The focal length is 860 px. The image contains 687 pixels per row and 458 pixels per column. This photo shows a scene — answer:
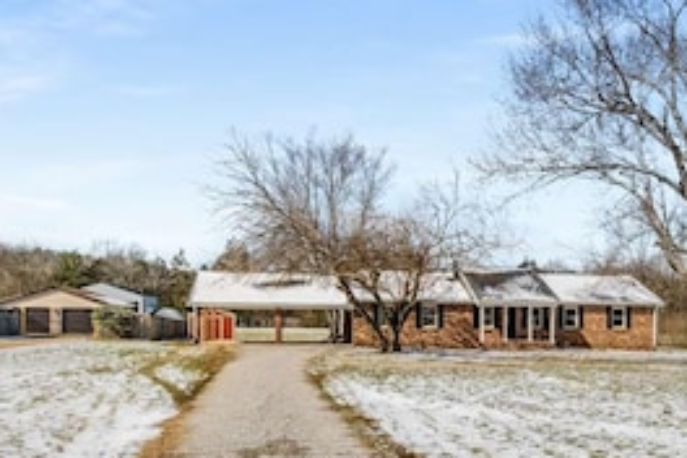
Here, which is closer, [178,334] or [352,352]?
[352,352]

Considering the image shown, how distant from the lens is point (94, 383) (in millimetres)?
18995

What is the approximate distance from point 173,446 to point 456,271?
84.5 feet

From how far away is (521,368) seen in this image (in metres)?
24.1

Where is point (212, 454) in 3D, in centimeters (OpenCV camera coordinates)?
(-153, 270, 1039)

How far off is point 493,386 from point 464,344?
2202 cm

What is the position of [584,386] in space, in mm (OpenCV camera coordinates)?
(5298, 3470, 18140)

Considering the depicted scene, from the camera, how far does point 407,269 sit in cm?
3179

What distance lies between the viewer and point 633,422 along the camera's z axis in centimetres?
1217

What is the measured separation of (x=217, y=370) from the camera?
23547 millimetres

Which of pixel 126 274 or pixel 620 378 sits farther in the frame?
pixel 126 274

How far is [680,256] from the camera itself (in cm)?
2518

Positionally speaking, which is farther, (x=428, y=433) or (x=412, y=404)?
(x=412, y=404)

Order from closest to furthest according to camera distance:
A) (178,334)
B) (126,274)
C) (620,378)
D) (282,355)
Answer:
(620,378) < (282,355) < (178,334) < (126,274)

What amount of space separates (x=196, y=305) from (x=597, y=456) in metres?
33.9

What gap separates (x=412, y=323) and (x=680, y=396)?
2447cm

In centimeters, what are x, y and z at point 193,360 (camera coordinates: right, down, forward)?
(-447, 411, 2712)

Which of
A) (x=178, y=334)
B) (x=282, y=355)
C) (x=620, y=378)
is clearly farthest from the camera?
(x=178, y=334)

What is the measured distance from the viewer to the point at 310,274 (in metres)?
35.7

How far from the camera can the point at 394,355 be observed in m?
31.0

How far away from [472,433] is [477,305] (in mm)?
29033

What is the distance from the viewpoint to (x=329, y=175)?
118 feet

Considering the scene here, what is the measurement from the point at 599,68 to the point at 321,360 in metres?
12.5
